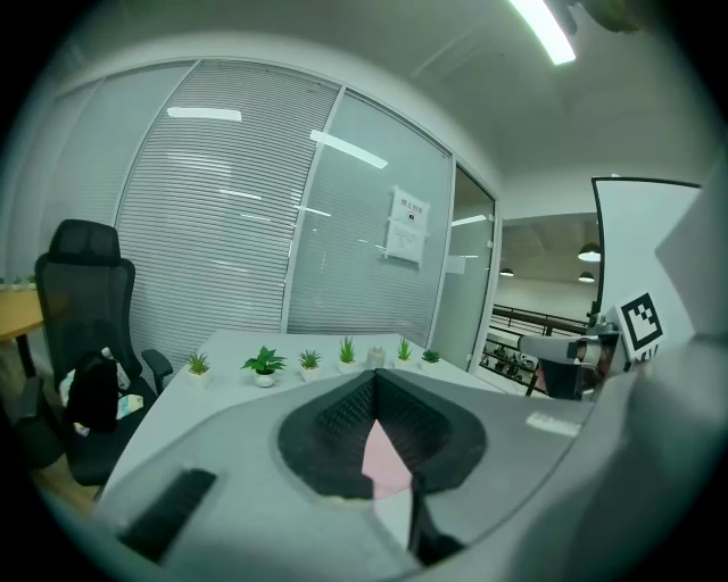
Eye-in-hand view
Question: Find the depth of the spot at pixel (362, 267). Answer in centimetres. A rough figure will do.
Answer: 102 cm

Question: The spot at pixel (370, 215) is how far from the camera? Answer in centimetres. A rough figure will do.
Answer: 101 cm

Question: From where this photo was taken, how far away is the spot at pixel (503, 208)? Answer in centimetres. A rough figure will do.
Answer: 181 cm

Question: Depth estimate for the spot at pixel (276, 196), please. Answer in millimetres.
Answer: 745 mm

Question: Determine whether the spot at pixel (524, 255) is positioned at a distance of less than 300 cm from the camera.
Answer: Nope

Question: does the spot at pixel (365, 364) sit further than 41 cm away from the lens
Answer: Yep

